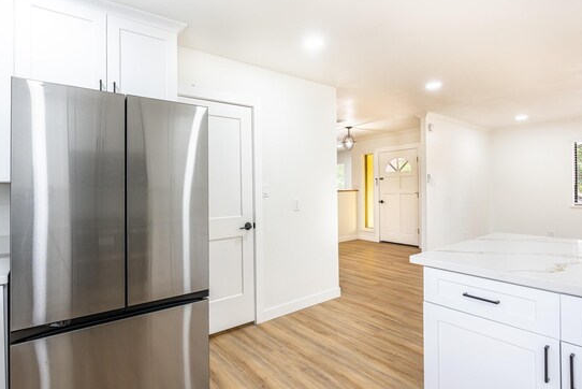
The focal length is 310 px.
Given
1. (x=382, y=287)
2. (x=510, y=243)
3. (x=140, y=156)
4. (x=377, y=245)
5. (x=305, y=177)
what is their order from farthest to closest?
(x=377, y=245), (x=382, y=287), (x=305, y=177), (x=510, y=243), (x=140, y=156)

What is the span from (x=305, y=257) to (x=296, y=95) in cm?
168

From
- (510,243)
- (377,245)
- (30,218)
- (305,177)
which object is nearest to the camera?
(30,218)

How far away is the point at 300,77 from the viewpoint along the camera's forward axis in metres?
3.20

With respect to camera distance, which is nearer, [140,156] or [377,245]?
[140,156]

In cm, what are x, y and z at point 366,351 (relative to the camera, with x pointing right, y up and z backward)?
(56, -119, -241)

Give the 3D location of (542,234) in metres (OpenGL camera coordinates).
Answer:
(4.61, -0.74, -6.05)

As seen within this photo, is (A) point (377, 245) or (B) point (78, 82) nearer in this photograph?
(B) point (78, 82)

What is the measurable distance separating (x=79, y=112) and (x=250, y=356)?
197cm

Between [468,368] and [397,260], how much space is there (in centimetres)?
393

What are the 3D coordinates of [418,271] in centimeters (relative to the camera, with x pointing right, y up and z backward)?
(181, -110, -462)

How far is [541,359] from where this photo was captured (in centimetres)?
131

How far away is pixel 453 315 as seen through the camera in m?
1.53

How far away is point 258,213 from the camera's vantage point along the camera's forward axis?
283cm

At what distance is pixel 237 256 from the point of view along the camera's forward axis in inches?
108

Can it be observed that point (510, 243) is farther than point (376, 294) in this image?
No

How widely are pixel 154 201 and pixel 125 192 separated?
142 mm

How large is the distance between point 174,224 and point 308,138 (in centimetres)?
202

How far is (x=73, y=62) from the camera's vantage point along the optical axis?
5.46 feet

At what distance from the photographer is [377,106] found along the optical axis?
179 inches

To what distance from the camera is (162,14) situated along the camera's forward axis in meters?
1.96

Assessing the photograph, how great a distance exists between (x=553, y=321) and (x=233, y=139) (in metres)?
2.30

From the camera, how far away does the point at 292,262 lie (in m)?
3.14
